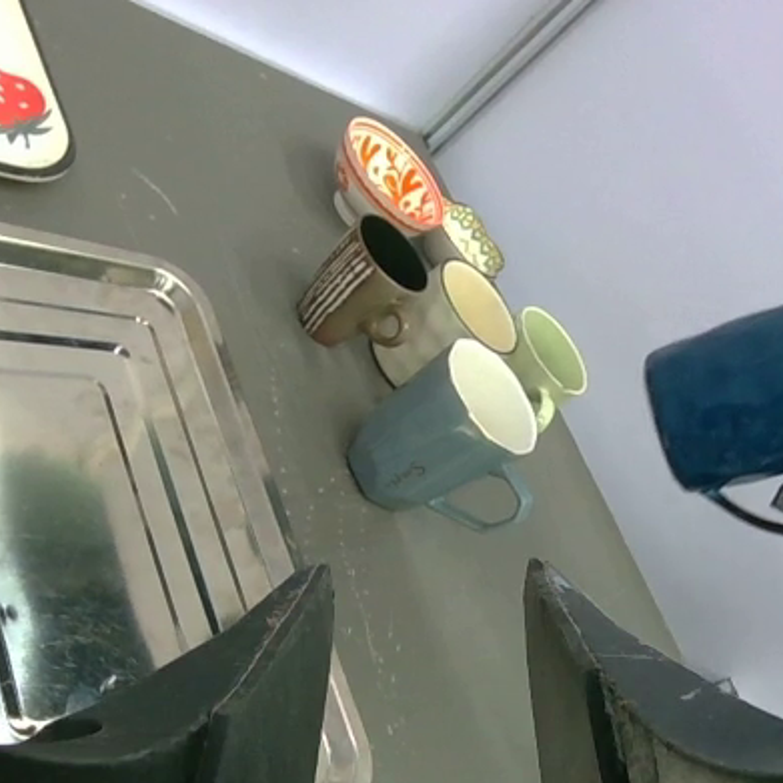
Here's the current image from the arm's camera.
does the tool need to go right to center on the metal tray seen at (25, 499)
Answer yes or no.
=> no
